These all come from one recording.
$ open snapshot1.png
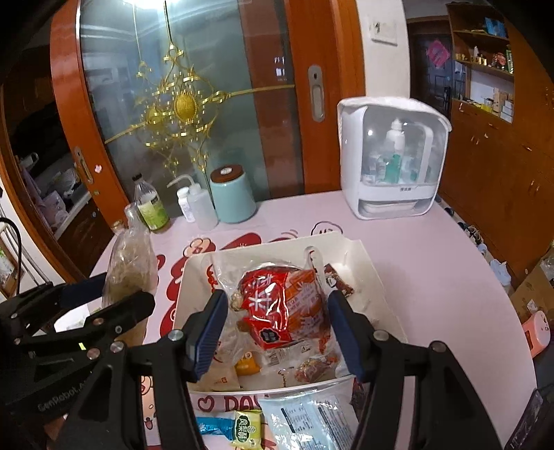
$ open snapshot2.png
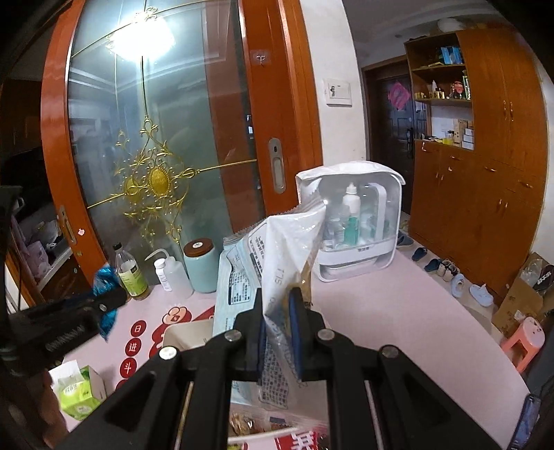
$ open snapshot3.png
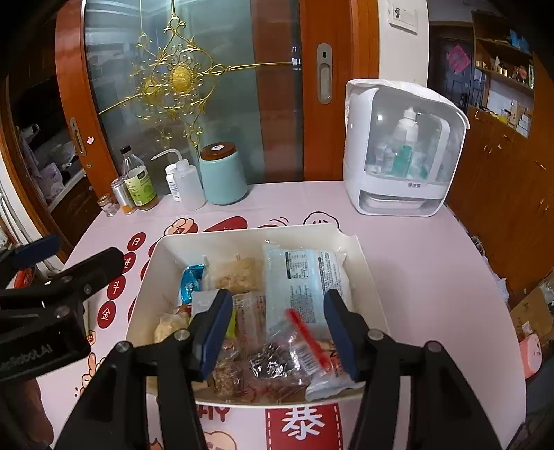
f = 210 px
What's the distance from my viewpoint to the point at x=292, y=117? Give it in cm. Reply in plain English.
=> The point at x=292, y=117 sits about 48.4cm away.
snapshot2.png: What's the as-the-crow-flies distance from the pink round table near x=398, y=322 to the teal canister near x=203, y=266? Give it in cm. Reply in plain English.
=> Somewhere around 51.1cm.
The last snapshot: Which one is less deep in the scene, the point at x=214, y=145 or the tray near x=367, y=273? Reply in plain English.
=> The tray near x=367, y=273 is closer to the camera.
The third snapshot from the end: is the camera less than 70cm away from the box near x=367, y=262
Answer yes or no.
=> yes
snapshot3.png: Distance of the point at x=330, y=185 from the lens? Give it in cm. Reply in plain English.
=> It's about 55.4cm away.
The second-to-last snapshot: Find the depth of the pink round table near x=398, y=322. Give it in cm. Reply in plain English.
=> 40.3cm.
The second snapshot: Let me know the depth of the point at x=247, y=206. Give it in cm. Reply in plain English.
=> Somewhere near 64.0cm.
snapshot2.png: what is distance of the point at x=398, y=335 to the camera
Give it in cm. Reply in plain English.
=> Roughly 37.4cm.
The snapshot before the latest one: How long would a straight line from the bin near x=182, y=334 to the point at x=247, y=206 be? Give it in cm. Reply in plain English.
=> I get 41.1cm.
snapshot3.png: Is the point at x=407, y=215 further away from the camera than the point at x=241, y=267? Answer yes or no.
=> yes
